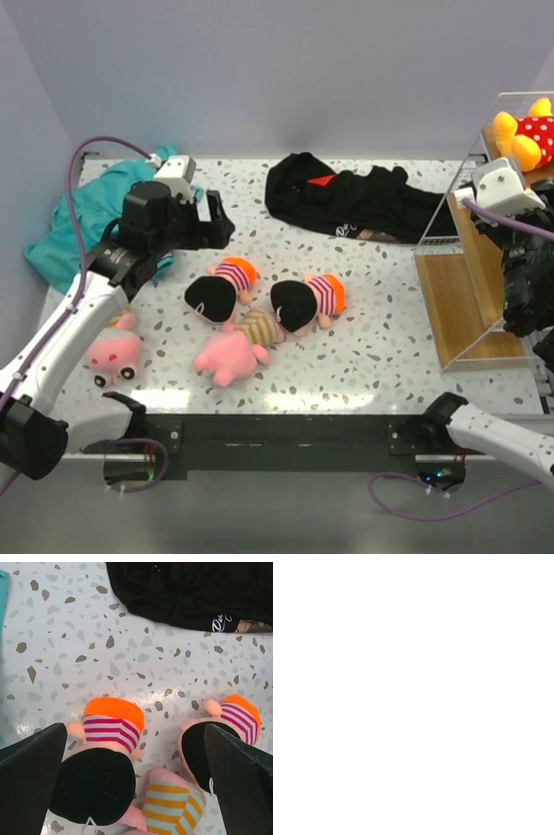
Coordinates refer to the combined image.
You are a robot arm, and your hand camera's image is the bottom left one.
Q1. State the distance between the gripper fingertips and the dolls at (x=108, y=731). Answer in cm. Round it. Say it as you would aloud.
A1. Seventeen centimetres

